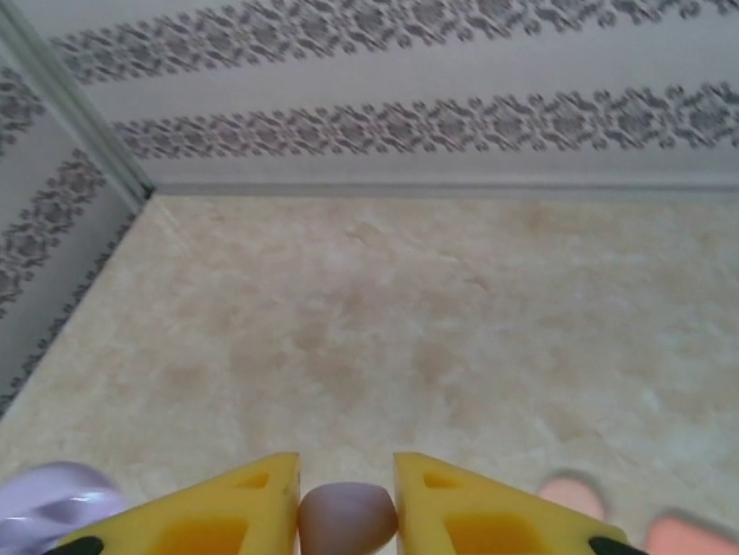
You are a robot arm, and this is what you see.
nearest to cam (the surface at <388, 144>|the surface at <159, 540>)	The surface at <159, 540>.
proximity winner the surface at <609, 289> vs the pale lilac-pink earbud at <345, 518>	The pale lilac-pink earbud at <345, 518>.
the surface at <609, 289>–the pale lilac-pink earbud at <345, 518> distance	0.475 meters.
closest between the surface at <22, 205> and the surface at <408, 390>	The surface at <408, 390>.
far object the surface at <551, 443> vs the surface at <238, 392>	The surface at <238, 392>.
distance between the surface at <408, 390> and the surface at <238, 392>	0.177 meters.
